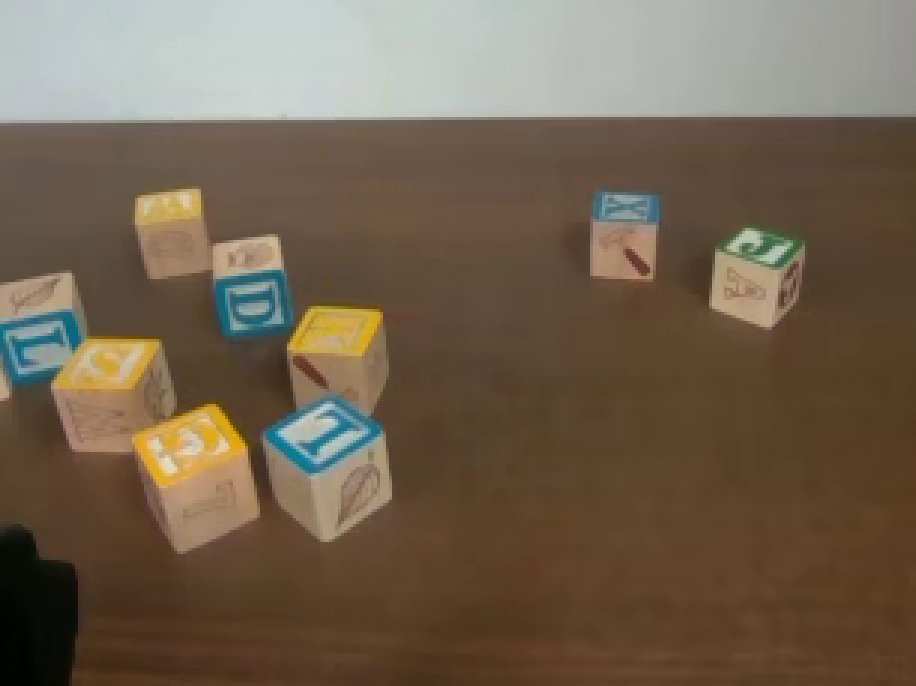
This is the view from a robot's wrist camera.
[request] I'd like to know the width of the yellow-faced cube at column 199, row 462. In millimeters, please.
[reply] 34
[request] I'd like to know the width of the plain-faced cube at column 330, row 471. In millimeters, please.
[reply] 41
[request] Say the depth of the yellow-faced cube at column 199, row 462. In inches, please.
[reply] 12.3
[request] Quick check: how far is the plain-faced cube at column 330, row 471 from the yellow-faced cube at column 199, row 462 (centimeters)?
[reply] 4.3
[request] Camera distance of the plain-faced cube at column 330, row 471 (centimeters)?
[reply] 31.2
